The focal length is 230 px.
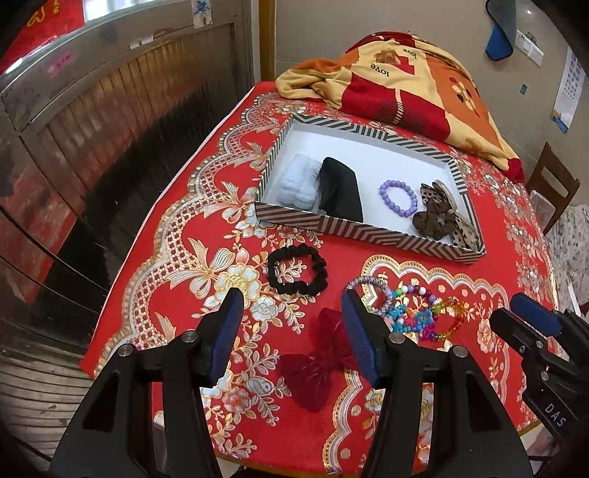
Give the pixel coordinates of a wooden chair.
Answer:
[552, 184]

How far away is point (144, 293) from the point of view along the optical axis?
229 mm

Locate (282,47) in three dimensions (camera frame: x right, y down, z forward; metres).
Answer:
(-0.032, -0.733, 0.632)

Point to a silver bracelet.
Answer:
(370, 285)

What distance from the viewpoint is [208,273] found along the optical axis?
0.248 meters

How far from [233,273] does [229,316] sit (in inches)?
6.27

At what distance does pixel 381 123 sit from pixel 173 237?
1.564ft

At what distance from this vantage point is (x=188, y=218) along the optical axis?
0.285 meters

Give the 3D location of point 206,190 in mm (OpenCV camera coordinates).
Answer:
(-124, -74, 311)

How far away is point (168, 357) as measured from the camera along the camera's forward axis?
0.207 ft

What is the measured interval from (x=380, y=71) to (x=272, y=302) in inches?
23.50

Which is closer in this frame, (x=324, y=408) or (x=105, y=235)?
(x=324, y=408)

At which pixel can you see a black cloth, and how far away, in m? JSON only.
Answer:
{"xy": [341, 193], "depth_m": 0.257}

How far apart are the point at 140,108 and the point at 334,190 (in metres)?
0.374

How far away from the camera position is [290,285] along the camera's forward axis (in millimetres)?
232

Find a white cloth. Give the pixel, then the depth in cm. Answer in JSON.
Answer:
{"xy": [300, 182], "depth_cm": 26.9}

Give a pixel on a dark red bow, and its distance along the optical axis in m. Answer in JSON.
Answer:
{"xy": [317, 364], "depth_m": 0.189}

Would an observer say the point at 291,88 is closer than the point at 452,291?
No

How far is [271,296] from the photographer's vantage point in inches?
9.37

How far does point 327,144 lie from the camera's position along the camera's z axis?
0.374 m

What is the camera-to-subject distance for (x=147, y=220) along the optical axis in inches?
11.10

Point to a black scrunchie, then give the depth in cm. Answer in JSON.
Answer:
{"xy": [297, 270], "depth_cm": 25.3}

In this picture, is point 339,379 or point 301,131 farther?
point 301,131
